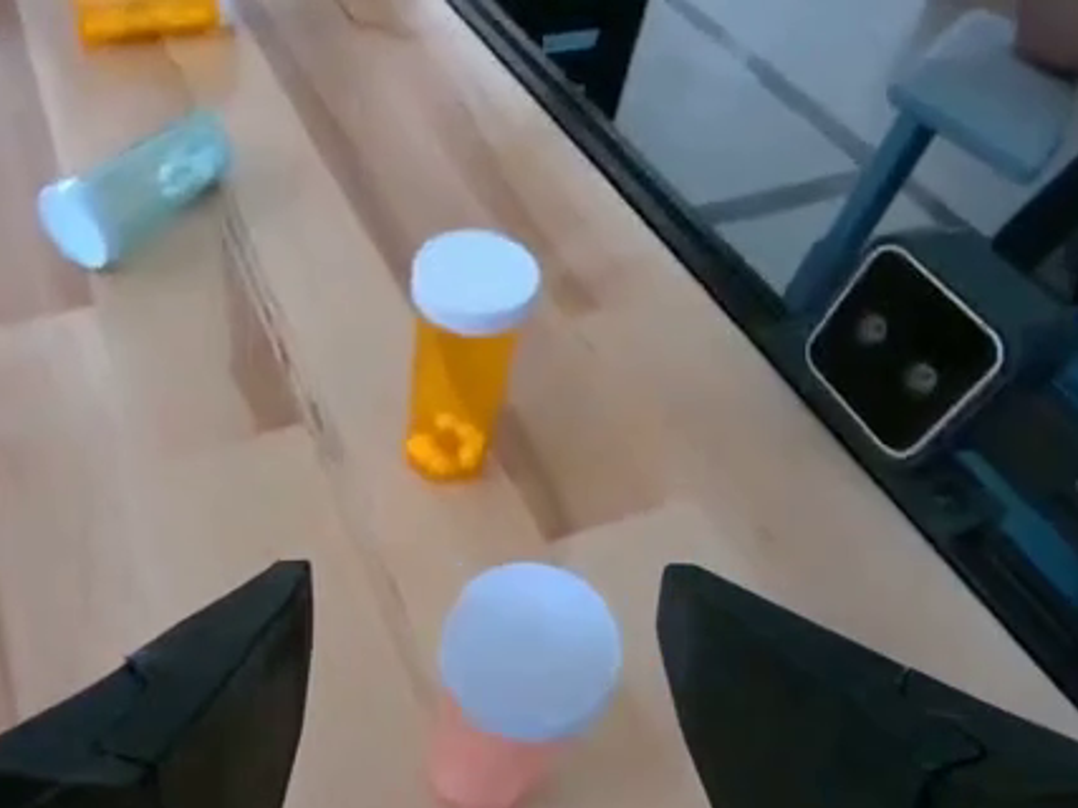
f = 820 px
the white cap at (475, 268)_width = 2.6 centimeters.
